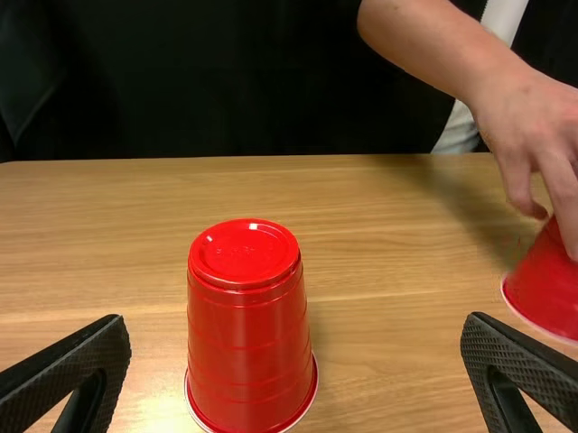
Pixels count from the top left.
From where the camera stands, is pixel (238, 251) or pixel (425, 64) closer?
Pixel (238, 251)
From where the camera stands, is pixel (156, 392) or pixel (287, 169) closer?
Pixel (156, 392)
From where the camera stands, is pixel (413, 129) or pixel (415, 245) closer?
Pixel (415, 245)
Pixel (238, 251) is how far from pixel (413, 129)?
Around 52.2 cm
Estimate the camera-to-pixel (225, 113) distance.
Around 57.4 cm
